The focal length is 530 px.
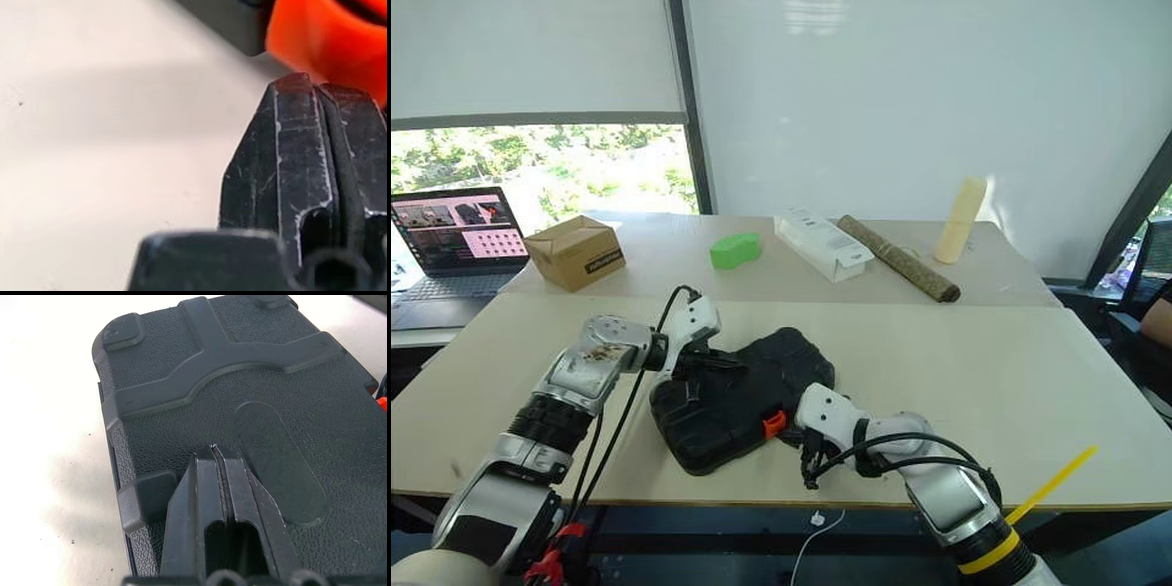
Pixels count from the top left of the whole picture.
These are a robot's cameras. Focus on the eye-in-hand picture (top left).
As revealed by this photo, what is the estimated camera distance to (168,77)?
13.2 cm

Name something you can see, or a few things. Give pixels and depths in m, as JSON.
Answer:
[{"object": "orange latch", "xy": [370, 21], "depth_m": 0.083}]

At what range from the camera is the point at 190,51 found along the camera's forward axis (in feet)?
0.44

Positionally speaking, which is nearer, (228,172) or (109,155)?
(228,172)

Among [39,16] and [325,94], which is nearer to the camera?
[325,94]

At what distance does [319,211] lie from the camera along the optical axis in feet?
0.20

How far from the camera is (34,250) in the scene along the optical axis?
11.8 cm

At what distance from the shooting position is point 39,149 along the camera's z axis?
127 mm

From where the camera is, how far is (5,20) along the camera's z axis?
0.14m

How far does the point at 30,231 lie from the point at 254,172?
68 mm

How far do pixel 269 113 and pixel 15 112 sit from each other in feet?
0.24

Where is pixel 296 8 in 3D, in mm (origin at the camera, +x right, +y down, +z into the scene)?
(17, -23, 86)

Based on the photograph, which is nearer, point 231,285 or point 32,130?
point 231,285

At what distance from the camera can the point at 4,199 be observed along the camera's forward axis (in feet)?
0.40

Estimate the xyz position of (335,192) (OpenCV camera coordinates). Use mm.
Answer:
(17, 6, 63)

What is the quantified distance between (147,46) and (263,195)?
0.08 meters

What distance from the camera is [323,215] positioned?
2.38 inches

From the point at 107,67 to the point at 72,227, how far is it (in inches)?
1.54
